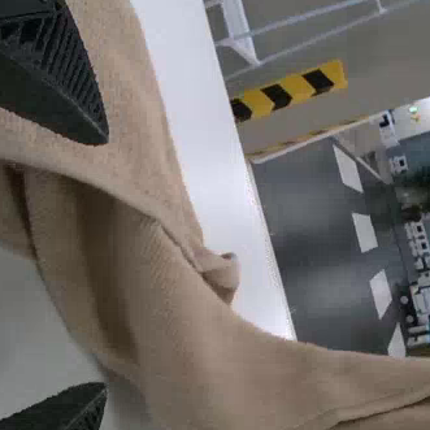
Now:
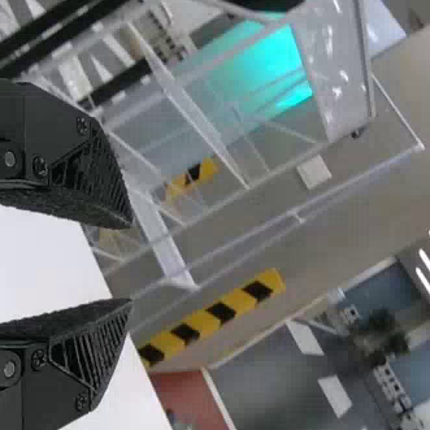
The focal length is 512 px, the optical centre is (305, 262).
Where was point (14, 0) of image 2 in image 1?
out of view
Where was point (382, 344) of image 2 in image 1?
[421, 202]
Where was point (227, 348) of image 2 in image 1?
[275, 144]
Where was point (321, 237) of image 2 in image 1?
[397, 37]
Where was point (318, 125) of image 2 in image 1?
out of view
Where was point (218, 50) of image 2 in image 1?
out of view
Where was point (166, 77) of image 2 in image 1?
out of view
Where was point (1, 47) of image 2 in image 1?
out of view
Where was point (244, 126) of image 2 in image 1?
out of view
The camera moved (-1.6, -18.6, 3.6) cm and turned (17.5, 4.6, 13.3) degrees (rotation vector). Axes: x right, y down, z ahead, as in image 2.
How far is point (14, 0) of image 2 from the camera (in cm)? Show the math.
Same point in image 1: out of view, so can't triangulate
Depth by eye ≈ 364.0 cm
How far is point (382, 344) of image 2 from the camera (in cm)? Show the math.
Same point in image 1: (421, 202)
Lens distortion: small
Corrected for the turn = (421, 202) rotated by (-17.5, -4.6, -13.3) degrees = (380, 338)
Parallax in y = 338 - 344 = -6 px, too small to triangulate
Depth by eye ≈ 1032.4 cm
